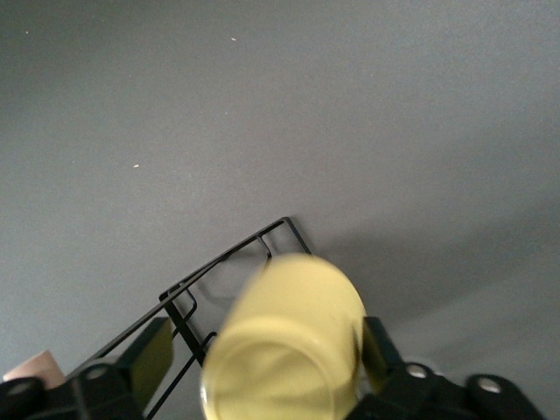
What's the depth to the yellow cup at column 289, row 342 (centimeters)? Digits only.
12.2

What's the camera's distance to the point at column 157, row 65 (centimeters)? Digits only.
27.4

Quick one: depth of the point at column 172, row 31 (centimeters)? Digits only.
26.8

Find out if the point at column 169, row 226 is farther than 70 cm from the camera
No

How far off is the point at column 210, row 80 from the yellow cup at column 289, row 342 (centimeters)? Digits only.
21.9

Camera-to-point at column 524, row 308 range (centimeters)? Digits only.
24.8

